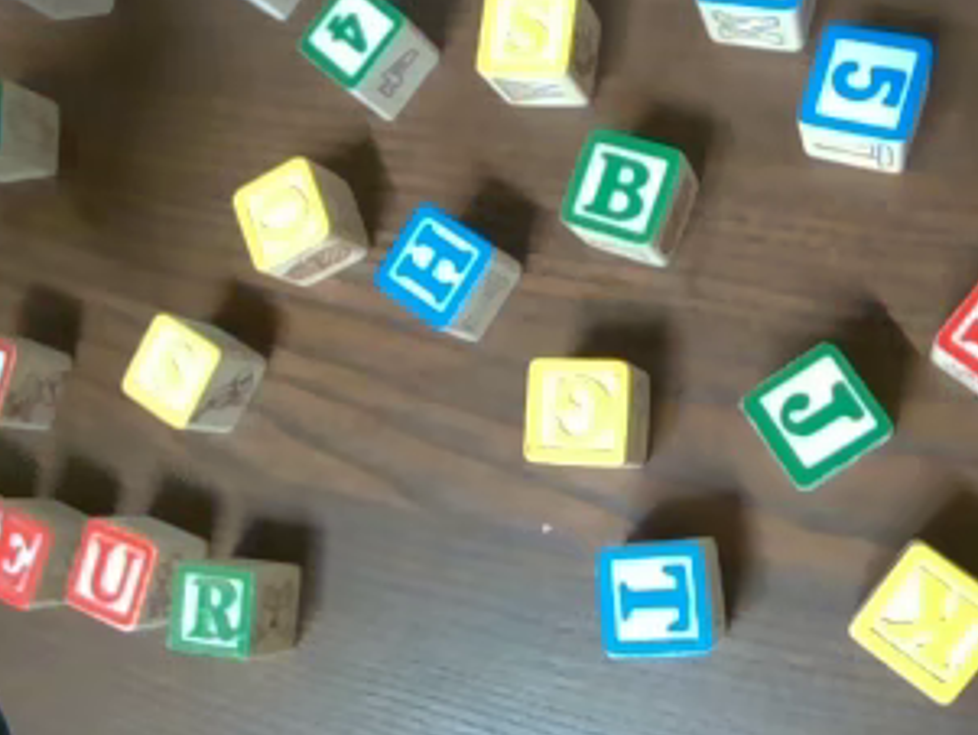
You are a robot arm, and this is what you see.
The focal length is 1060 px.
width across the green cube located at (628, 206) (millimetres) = 36
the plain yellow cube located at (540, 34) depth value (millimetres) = 324
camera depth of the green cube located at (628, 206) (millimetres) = 307
